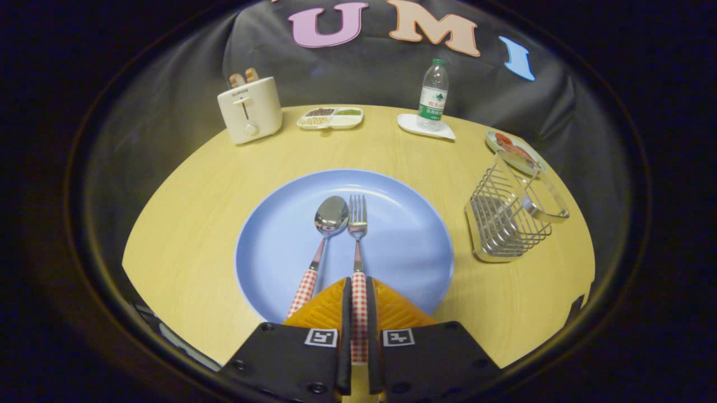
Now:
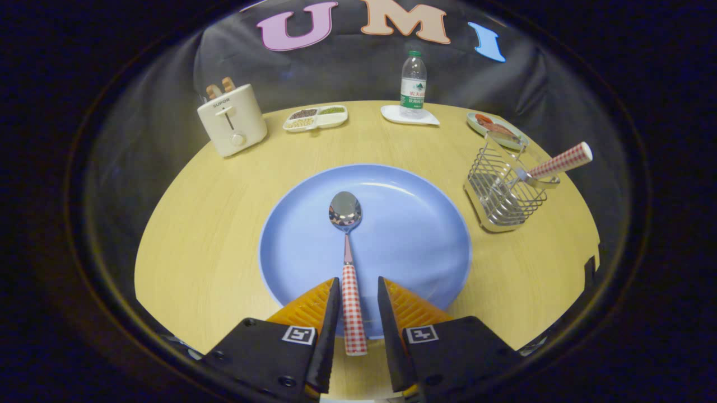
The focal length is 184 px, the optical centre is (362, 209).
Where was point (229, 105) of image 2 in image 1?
[247, 96]
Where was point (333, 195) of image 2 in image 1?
[324, 197]
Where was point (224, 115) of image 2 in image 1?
[241, 105]
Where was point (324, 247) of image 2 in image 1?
[301, 248]
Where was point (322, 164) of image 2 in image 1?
[324, 165]
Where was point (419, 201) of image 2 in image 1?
[409, 215]
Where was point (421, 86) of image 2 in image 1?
[441, 97]
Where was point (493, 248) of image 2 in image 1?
[480, 277]
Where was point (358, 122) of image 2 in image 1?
[372, 127]
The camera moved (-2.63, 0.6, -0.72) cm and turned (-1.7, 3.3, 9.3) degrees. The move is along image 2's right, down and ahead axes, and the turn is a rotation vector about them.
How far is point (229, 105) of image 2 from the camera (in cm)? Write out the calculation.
In image 1: (247, 96)
Lens distortion: too large to triangulate
Depth ≈ 22.6 cm
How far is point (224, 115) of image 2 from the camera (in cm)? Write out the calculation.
In image 1: (241, 105)
Lens distortion: too large to triangulate
Depth ≈ 23.6 cm
